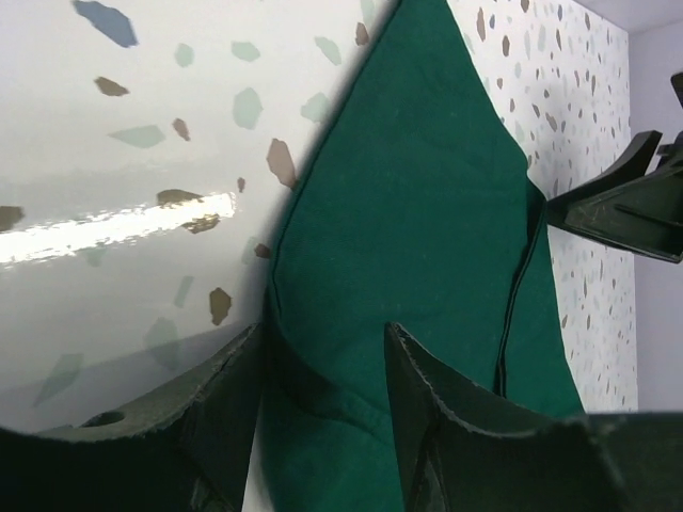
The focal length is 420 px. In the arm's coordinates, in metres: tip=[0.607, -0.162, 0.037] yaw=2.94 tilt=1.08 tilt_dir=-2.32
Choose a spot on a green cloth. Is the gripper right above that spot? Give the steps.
Green cloth: at (413, 219)
Going straight down, the gripper lands at: (293, 322)
Error right in the image ≈ 0.076 m
Error up in the image ≈ 0.046 m
Image right, in the arm's axes = (cos(yaw), sin(yaw)) = (cos(2.94), sin(2.94)) = (-0.980, 0.200)
Image up, in the arm's axes = (-sin(yaw), cos(yaw)) = (-0.200, -0.980)
Move = error right · image right + error up · image up = 0.076 · (-0.980, 0.200) + 0.046 · (-0.200, -0.980) = (-0.084, -0.030) m
Target = tip + move = (0.607, -0.162) + (-0.084, -0.030) = (0.523, -0.192) m
Distance to move = √((-0.084)² + (-0.030)²) = 0.089 m
Lined up (within 0.02 m)? 0.089 ≥ 0.02, so no
